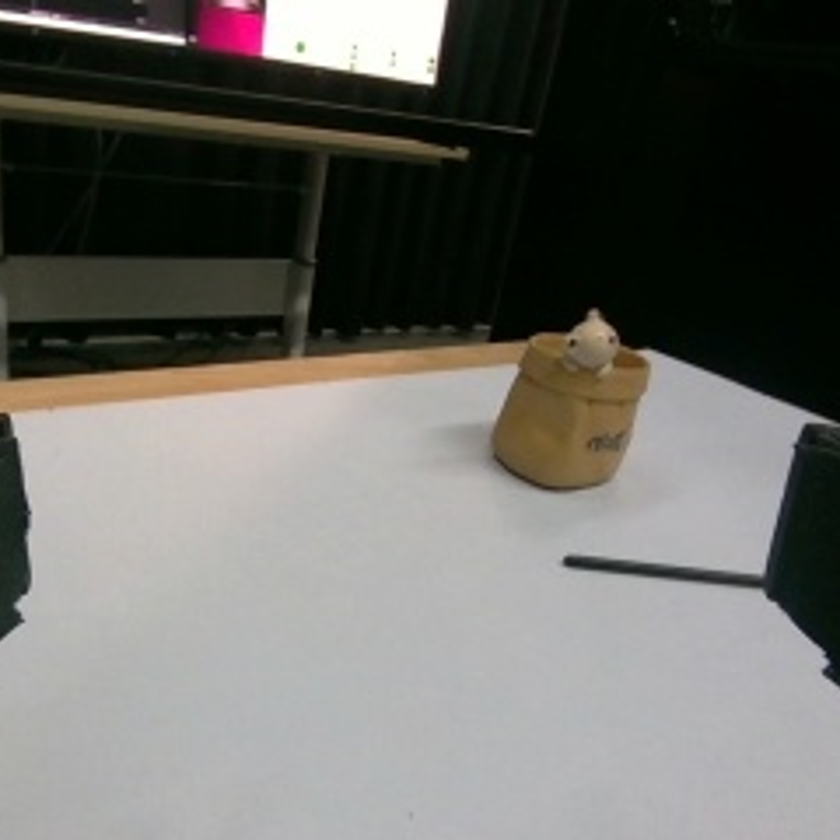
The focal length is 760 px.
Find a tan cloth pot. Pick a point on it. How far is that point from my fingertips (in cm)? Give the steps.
Where the fingertips would meet: at (390, 471), depth ≈ 11.4 cm
Tan cloth pot: at (565, 425), depth ≈ 43.9 cm
Forward = object depth - fingertip depth = 43.9 - 11.4 = 32.5 cm
Right of the fingertips ≈ 12.9 cm
Down from the fingertips ≈ -0.5 cm
Distance = sqrt(forward^2 + right^2 + down^2) = sqrt(32.5^2 + 12.9^2 + (-0.5)^2) = 35.0 cm
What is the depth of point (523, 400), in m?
0.455
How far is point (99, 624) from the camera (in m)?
0.290
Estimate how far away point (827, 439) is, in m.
0.086
